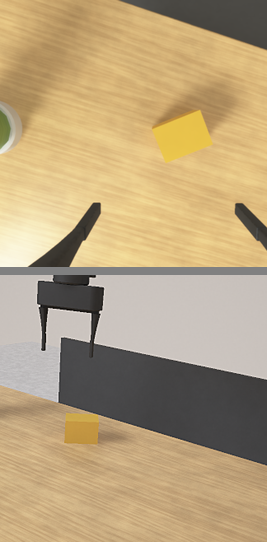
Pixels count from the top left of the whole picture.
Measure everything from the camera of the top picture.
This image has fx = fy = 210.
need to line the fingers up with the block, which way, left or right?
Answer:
right
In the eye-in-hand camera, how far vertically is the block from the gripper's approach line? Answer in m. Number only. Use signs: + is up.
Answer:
+0.043
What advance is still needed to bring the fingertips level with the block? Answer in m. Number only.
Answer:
0.147
